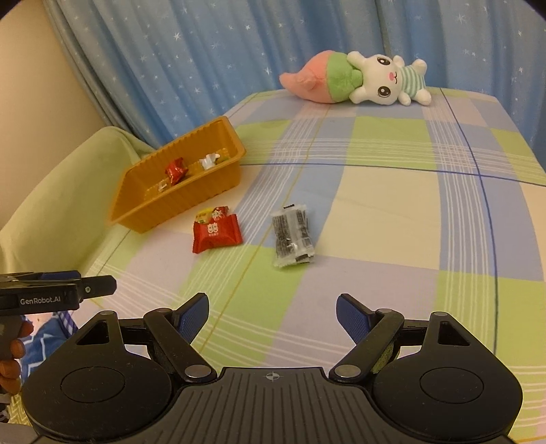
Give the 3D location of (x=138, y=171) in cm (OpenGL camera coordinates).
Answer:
(-30.6, 15.0, -51.4)

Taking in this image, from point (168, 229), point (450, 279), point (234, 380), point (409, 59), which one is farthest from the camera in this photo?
point (409, 59)

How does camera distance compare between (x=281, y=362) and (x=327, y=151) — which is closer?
(x=281, y=362)

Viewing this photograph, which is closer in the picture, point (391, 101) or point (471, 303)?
point (471, 303)

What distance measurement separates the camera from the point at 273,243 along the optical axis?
0.323m

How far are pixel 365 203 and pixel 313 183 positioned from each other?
0.091 meters

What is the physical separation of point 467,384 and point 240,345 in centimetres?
23.2

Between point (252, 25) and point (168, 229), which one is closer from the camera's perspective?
point (168, 229)

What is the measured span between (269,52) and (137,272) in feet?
2.529

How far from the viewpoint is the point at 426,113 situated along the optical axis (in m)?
0.419

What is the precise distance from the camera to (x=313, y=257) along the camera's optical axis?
29.0cm

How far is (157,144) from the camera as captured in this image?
4.157 feet

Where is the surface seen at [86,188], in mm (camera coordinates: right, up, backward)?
(-927, 242, -1014)

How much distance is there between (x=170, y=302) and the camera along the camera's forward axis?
311 mm

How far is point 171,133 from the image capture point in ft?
3.866

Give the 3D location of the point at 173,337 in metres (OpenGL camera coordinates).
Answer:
(-0.031, -0.032, -0.073)

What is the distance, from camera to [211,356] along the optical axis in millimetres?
245

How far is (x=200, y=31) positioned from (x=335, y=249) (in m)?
0.930

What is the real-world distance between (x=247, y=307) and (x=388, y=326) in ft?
0.694

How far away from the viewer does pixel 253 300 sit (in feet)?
0.913

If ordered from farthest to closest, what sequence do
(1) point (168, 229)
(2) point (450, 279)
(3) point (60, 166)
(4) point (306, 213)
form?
(3) point (60, 166), (1) point (168, 229), (4) point (306, 213), (2) point (450, 279)

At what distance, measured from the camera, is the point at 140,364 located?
0.183 ft

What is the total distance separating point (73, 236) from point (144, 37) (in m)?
0.999
